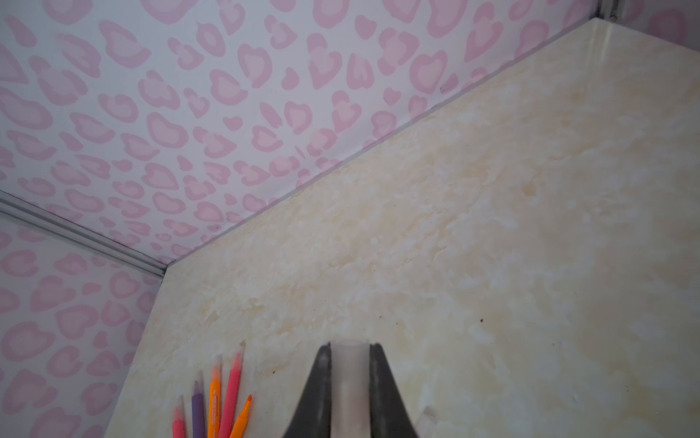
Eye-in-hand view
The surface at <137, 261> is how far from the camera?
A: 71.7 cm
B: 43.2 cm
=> A
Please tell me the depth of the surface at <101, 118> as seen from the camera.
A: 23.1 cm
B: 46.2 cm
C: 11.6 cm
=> B
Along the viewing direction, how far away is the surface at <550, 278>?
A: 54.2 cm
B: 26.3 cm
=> B
